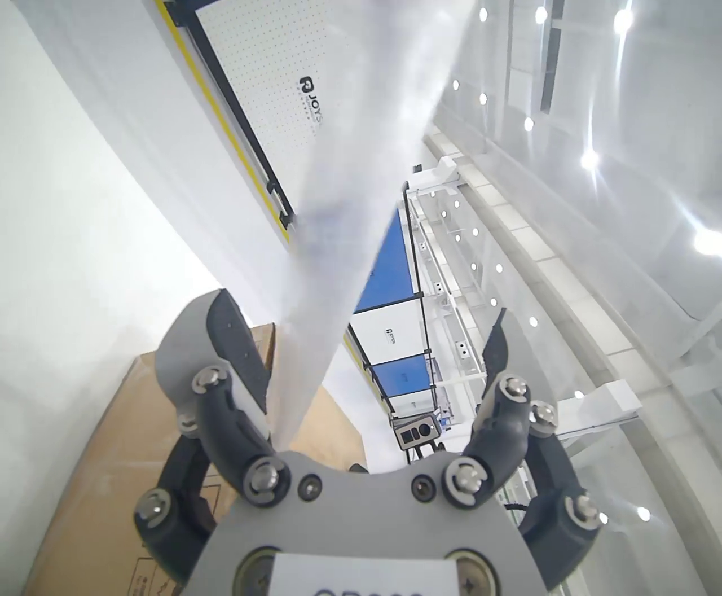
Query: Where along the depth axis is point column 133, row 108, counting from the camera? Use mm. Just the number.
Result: 1056
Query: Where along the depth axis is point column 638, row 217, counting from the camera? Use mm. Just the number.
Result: 7000
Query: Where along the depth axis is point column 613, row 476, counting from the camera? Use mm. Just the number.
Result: 7205
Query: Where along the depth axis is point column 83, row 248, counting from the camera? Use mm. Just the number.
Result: 249
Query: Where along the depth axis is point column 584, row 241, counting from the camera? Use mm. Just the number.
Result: 8754
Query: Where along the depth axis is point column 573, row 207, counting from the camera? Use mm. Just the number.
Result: 9015
